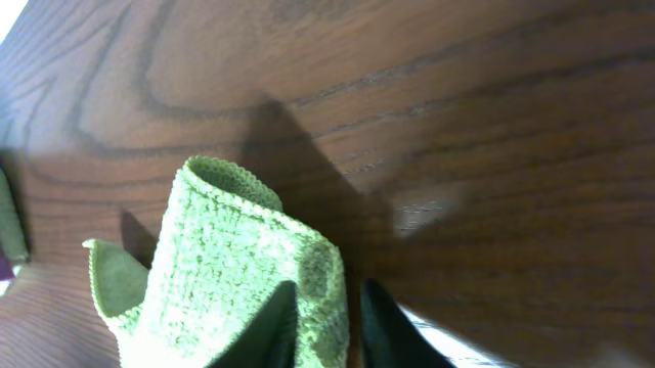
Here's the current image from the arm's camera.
What's the z-distance of the cloth at (226, 276) from the camera?
Answer:
10 cm
How far back from the lens is pixel (379, 144)?
Answer:
10 cm
Estimate, in the real 3D scene, the distance from pixel (379, 144) to pixel (141, 42).
Answer:
14 cm
Compute the depth of pixel (503, 31) in camera coordinates.
Answer:
8 cm
